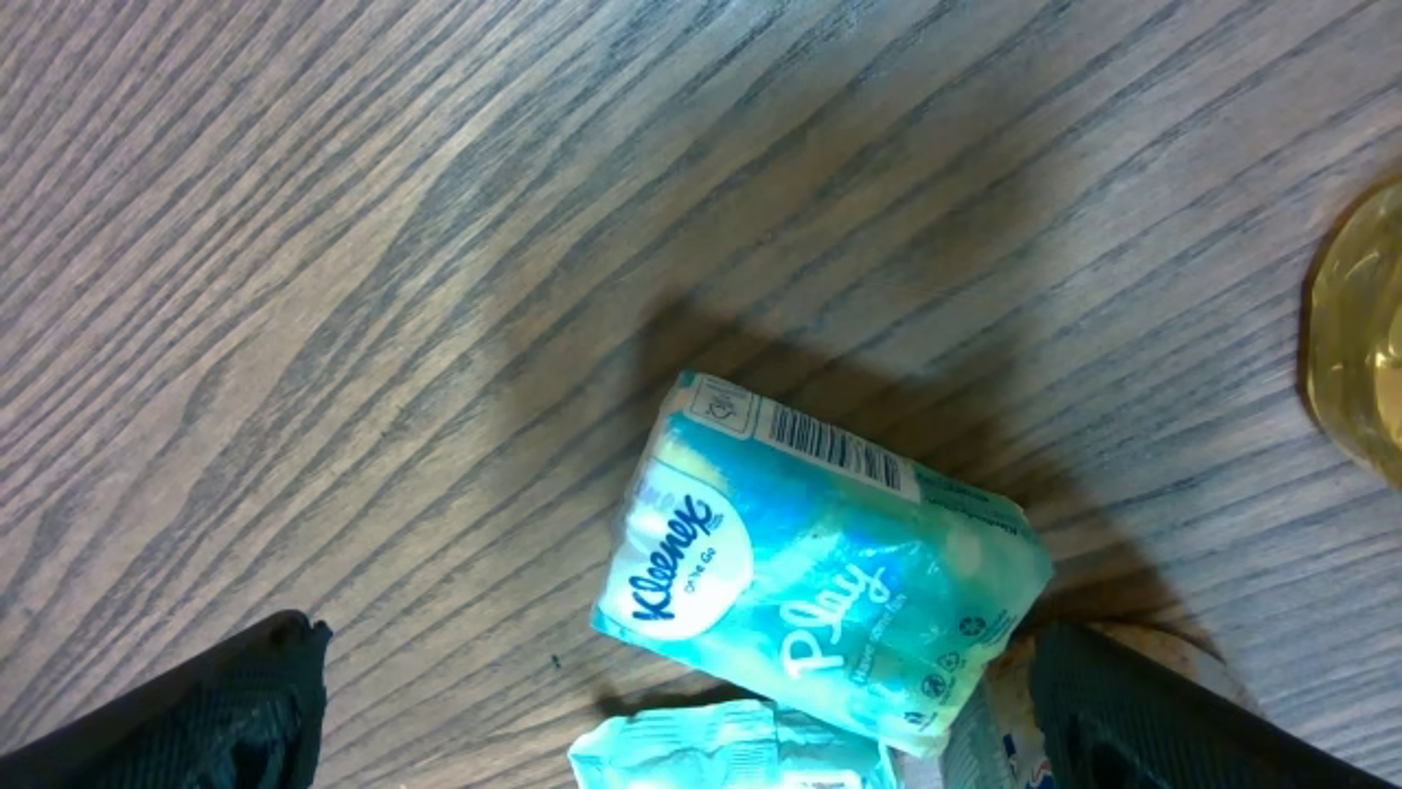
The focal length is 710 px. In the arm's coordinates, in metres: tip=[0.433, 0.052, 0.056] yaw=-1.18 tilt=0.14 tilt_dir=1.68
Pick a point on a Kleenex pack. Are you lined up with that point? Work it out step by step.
Kleenex pack: at (811, 581)
Where the gripper would land: (720, 515)
Error right in the picture ≈ 0.017 m
Error up in the picture ≈ -0.012 m
Picture right, in the arm's axes = (cos(yaw), sin(yaw)) = (cos(-1.18), sin(-1.18)) = (0.381, -0.925)
Picture up, in the arm's axes = (-sin(yaw), cos(yaw)) = (0.925, 0.381)
Move = error right × picture right + error up × picture up = 0.017 × (0.381, -0.925) + (-0.012) × (0.925, 0.381) = (-0.005, -0.020) m
Goal = tip + move = (0.433, 0.052) + (-0.005, -0.020) = (0.428, 0.032) m
Length of the move = √((-0.005)² + (-0.020)²) = 0.021 m
Lined up (within 0.02 m)? 0.021 ≥ 0.02, so no
